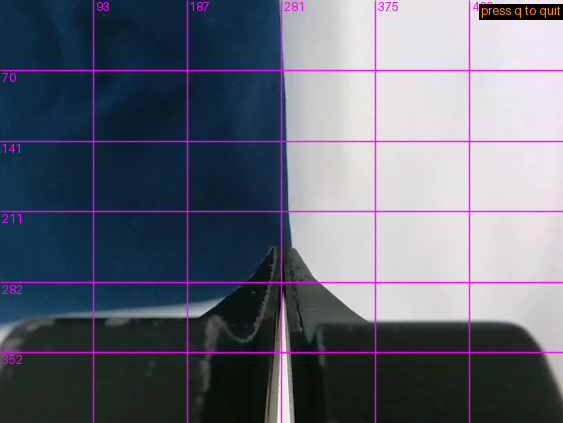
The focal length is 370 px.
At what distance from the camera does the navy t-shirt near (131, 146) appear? 12.6 centimetres
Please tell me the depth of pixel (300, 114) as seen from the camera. 15.1 centimetres
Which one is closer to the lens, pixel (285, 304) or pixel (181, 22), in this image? Pixel (285, 304)
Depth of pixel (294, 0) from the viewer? 13.5 centimetres
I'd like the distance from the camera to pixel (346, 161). 16.1 centimetres
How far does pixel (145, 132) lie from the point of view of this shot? 12.6 centimetres
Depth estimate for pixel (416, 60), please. 15.0 centimetres
